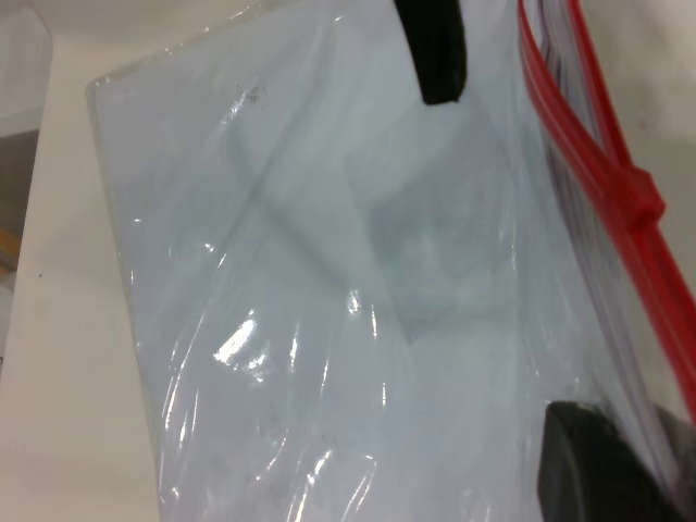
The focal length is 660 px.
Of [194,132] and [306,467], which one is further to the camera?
[194,132]

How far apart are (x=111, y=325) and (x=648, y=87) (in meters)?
0.242

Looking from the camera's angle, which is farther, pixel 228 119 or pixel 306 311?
pixel 228 119

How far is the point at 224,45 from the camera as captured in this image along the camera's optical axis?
33.4cm

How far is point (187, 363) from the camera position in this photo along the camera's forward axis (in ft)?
0.896

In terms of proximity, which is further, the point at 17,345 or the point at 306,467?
the point at 17,345

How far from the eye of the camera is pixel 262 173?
0.299 meters

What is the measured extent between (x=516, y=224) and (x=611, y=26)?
0.110 m

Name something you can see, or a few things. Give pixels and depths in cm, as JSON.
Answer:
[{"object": "bag", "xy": [303, 273], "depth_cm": 26.7}]

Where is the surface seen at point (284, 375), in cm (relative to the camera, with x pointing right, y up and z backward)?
(-2.3, -4.3, -25.9)

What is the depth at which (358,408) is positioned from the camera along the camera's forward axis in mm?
226

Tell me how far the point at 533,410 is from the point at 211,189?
6.84 inches

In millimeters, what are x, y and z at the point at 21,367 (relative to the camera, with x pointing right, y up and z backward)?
(-143, -45, -297)

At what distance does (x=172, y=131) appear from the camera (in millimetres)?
322

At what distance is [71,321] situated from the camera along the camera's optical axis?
0.299m

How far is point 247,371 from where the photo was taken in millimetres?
265

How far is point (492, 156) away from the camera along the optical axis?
9.54 inches

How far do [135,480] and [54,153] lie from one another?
178 mm
